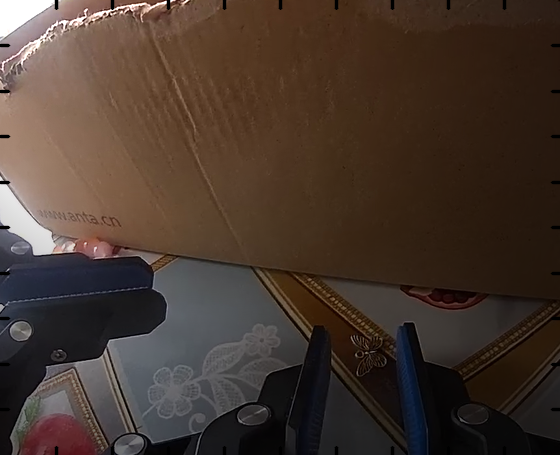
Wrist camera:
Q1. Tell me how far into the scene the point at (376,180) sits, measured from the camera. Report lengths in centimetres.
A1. Around 10.4 centimetres

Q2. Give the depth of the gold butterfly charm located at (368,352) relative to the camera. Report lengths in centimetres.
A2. Around 12.7 centimetres

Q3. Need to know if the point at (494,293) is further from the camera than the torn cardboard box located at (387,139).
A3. Yep

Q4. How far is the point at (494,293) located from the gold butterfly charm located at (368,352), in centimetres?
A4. Around 5.0 centimetres

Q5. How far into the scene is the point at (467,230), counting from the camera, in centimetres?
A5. Around 10.6 centimetres

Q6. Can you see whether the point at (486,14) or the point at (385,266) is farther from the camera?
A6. The point at (385,266)

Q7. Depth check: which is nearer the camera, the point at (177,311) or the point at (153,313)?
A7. The point at (153,313)

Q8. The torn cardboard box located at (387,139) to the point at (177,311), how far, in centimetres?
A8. Around 11.1 centimetres

